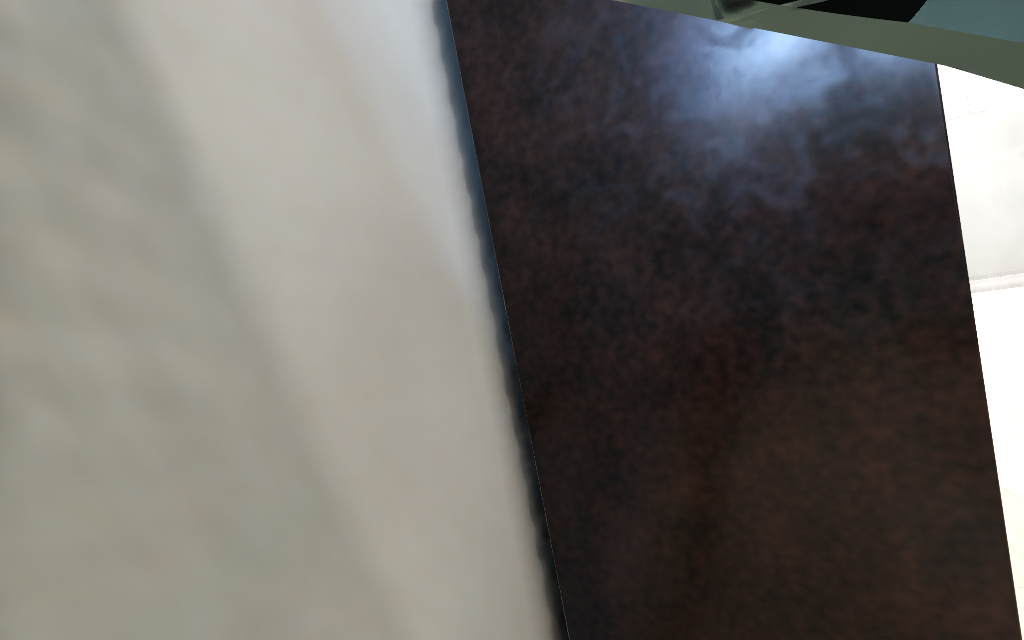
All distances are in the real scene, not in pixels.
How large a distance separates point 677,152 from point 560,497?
0.983 feet

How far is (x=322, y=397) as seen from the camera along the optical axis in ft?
0.64

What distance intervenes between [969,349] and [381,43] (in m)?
0.43

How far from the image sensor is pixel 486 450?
32.6 cm

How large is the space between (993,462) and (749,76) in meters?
0.29

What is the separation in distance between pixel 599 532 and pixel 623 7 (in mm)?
419

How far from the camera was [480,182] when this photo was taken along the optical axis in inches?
15.63

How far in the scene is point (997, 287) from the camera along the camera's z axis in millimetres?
2517

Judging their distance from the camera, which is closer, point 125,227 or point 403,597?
point 125,227

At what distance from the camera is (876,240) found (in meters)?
0.26

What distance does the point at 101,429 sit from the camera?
0.12 metres

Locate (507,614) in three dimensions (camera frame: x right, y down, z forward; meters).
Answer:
(-0.003, 0.228, 0.315)

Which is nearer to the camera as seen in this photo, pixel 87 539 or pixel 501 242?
pixel 87 539

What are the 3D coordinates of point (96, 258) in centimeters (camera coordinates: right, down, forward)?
(-13.0, -1.9, 12.7)

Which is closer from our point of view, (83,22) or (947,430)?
(83,22)

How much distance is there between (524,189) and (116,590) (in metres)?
0.32

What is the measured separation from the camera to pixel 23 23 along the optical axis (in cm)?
12.0

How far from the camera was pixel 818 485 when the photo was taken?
286 mm

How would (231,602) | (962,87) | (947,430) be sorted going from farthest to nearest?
1. (962,87)
2. (947,430)
3. (231,602)

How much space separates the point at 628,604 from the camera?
0.35 m

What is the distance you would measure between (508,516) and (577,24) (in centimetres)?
39.8

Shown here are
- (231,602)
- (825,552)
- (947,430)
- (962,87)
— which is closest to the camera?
(231,602)

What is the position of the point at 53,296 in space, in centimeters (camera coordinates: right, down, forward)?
(-13.2, -0.7, 11.7)
